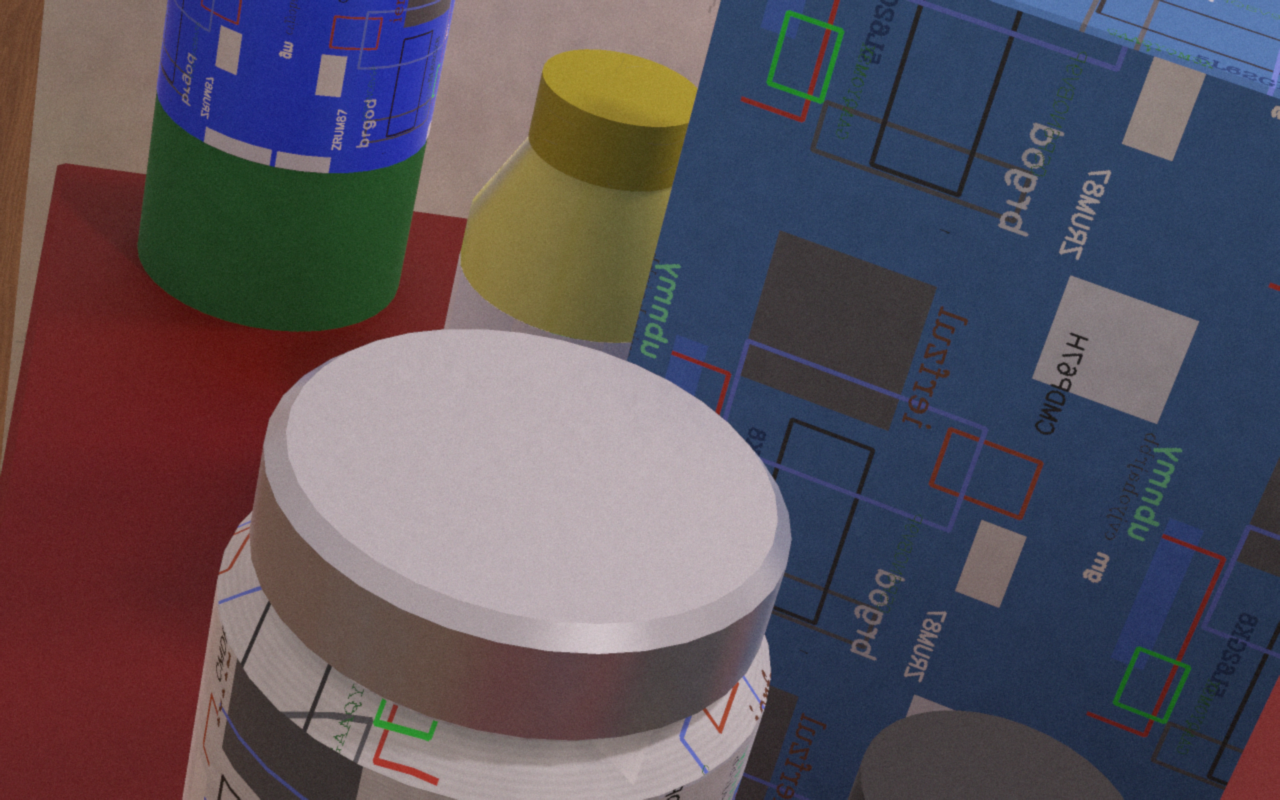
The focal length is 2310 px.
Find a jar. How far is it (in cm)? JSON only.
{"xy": [491, 585], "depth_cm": 22.1}
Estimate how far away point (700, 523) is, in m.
0.238
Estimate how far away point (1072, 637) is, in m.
0.331
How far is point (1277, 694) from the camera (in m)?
0.477
